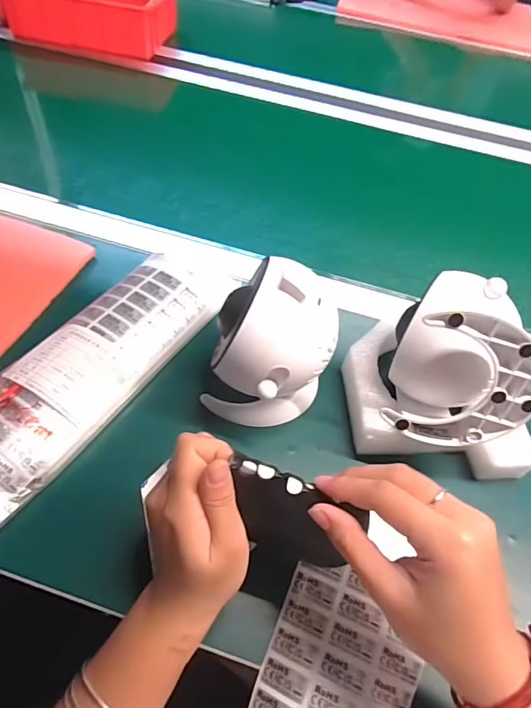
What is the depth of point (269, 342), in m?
0.330
